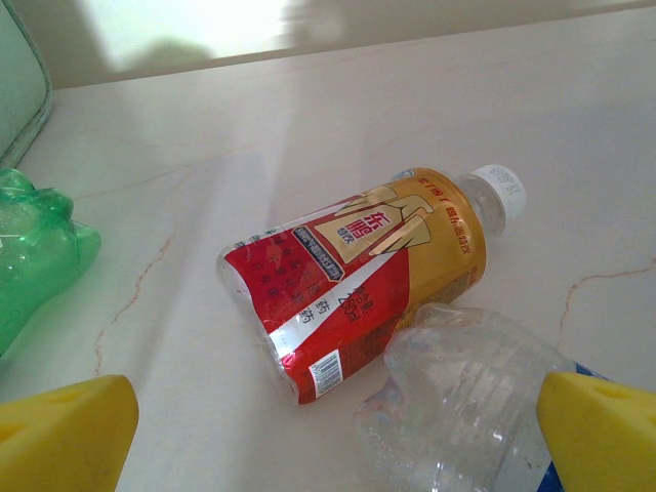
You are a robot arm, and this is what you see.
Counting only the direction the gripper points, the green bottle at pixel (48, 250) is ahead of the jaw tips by 3.8 inches.
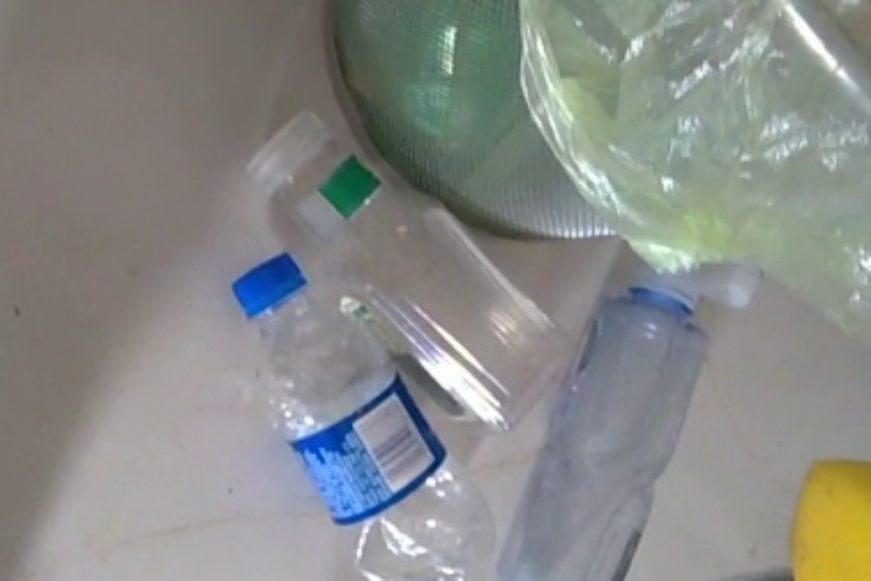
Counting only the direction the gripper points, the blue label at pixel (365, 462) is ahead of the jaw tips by 8.4 inches.
